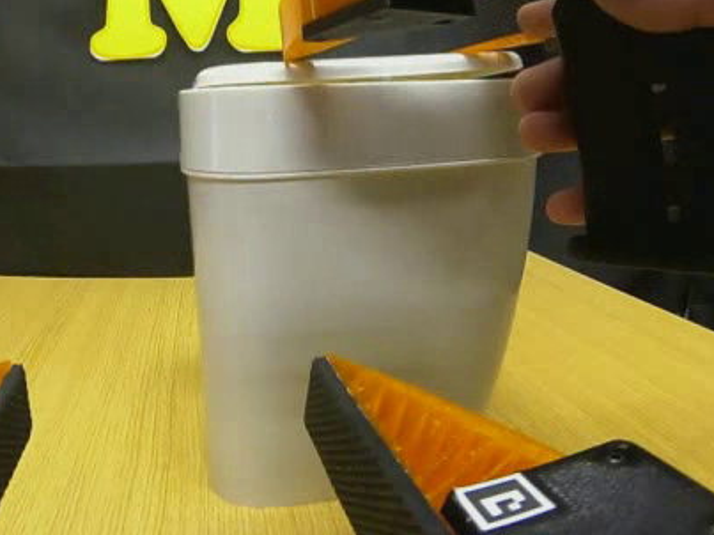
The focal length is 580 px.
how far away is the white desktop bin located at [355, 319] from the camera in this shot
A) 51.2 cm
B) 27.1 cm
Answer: B
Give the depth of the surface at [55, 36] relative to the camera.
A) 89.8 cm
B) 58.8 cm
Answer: B
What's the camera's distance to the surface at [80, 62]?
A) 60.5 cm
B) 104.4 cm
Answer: A
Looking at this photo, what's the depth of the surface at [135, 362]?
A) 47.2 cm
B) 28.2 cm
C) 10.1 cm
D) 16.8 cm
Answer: A
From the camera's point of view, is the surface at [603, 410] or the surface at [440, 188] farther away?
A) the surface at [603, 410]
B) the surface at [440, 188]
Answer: A
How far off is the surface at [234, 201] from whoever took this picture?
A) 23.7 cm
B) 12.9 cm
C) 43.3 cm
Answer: A
